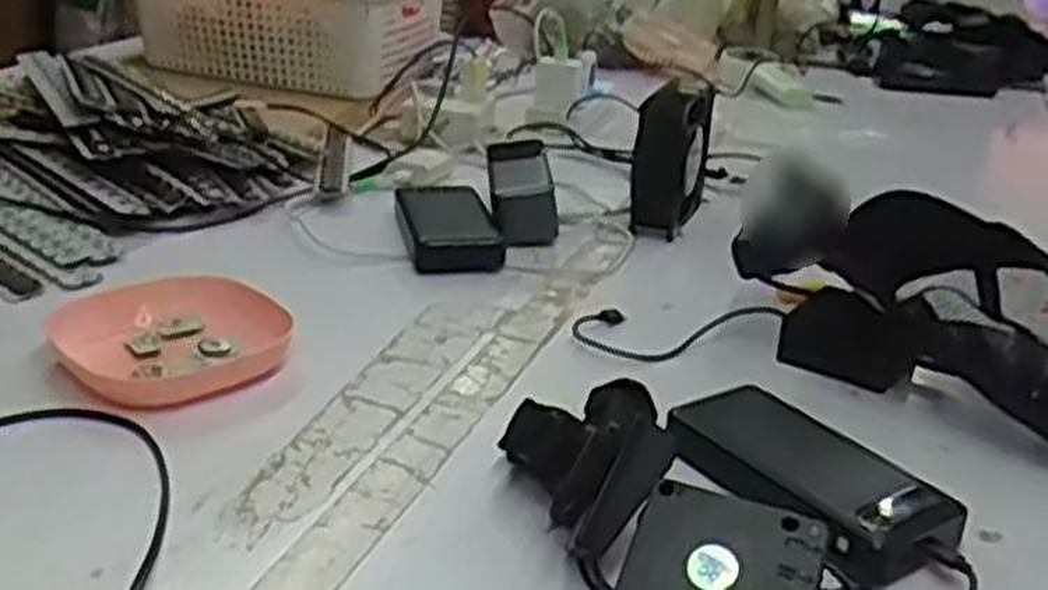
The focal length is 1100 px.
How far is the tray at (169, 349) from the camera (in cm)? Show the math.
Edge pixels: (61, 363), (290, 313)
Physical span ~ 15.1 cm
Span in pixels = sqrt((290 - 61)**2 + (363 - 313)**2) = 234 px
Distance = focal length * physical span / span in pixels = 1100 * 15.1 / 234 = 71.0 cm
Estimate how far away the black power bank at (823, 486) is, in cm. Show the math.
Edge pixels: (673, 408), (934, 557)
Physical span ~ 16.2 cm
Span in pixels = sqrt((934 - 673)**2 + (557 - 408)**2) = 301 px
Distance = focal length * physical span / span in pixels = 1100 * 16.2 / 301 = 59.2 cm
